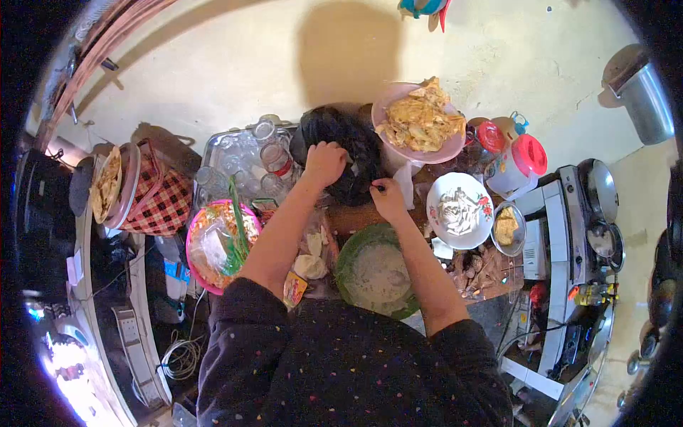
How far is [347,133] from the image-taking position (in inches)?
21.79

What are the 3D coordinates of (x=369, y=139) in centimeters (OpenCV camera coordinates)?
(5.1, -19.8, 55.4)

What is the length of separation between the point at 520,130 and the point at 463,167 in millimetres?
248

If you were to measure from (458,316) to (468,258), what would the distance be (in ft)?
1.040

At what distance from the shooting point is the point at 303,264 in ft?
1.815

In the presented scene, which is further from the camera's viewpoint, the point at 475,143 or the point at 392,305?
the point at 475,143

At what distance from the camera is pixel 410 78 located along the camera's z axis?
0.465 m

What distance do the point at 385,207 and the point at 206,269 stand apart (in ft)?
1.591

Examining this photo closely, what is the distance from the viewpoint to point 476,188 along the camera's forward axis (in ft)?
1.832

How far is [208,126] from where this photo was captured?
0.614 meters

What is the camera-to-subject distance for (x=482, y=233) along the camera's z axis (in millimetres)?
525

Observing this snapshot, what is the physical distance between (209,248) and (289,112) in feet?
1.490

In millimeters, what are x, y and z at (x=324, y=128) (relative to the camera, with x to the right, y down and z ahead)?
(-70, -228, 548)

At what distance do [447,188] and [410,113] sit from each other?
0.257 m

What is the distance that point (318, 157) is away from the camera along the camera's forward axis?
1.478ft

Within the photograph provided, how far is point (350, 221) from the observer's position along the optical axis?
598 mm

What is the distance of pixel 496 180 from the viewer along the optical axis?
0.572 m

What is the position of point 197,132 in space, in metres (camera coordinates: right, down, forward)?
(-0.574, -0.308, 0.630)

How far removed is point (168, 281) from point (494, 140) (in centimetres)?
169.7
